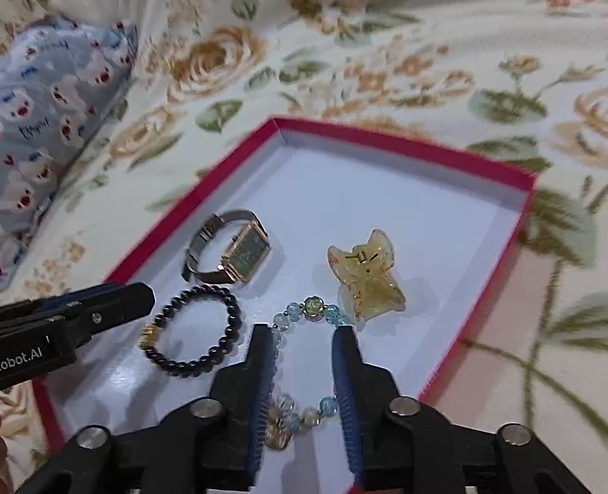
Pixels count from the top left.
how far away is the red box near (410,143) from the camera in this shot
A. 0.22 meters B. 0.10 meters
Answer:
A
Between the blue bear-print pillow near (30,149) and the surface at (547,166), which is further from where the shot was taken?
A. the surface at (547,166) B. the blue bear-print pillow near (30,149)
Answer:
B
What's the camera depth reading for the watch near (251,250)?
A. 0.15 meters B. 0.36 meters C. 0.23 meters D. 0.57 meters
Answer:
C
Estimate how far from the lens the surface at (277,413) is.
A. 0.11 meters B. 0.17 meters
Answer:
B
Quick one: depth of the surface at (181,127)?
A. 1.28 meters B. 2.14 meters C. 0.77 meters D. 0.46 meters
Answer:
D
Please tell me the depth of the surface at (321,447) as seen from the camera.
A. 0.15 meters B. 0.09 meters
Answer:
A
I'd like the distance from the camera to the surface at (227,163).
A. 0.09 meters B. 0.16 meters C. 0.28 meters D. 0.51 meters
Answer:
C
